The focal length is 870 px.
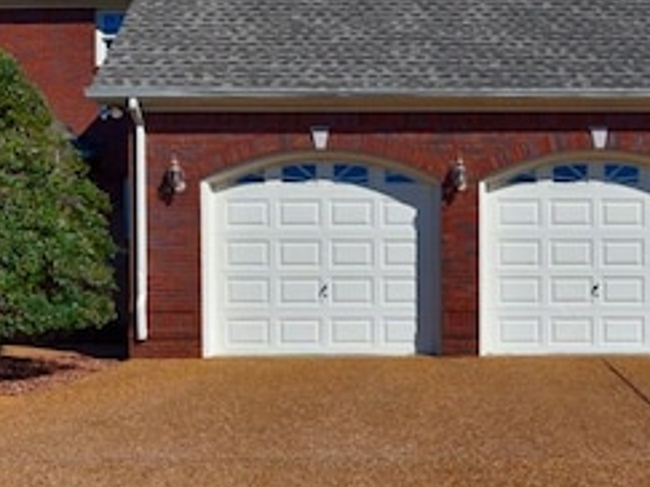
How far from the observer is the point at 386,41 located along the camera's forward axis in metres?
12.5

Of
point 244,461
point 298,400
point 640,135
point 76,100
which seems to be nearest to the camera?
point 244,461

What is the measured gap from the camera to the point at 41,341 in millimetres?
13998

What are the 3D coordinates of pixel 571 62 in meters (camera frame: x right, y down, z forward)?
(3.49, -2.56, 11.95)

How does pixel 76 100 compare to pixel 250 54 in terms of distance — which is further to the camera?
pixel 76 100

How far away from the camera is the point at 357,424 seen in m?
8.10

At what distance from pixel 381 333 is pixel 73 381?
4038mm

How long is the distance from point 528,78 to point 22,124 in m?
6.67

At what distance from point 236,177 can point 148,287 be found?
1.91 m

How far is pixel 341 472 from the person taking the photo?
21.4 feet

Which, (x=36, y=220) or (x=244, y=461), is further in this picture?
(x=36, y=220)

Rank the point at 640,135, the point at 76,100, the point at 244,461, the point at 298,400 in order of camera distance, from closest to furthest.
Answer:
1. the point at 244,461
2. the point at 298,400
3. the point at 640,135
4. the point at 76,100

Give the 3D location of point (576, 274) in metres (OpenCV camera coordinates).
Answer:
(3.51, 0.42, 11.90)

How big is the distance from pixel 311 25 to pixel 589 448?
794cm

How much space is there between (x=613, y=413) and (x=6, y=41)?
13.1 m

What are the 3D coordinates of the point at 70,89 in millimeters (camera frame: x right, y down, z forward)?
(-4699, -2889, 16339)

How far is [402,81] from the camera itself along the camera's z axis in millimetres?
11720

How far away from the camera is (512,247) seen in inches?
469

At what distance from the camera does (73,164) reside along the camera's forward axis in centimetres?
1151

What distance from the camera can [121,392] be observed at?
9.91 metres

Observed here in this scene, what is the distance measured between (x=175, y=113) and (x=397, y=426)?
587 centimetres

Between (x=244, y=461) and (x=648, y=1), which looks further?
(x=648, y=1)

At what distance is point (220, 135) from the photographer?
11.9 meters
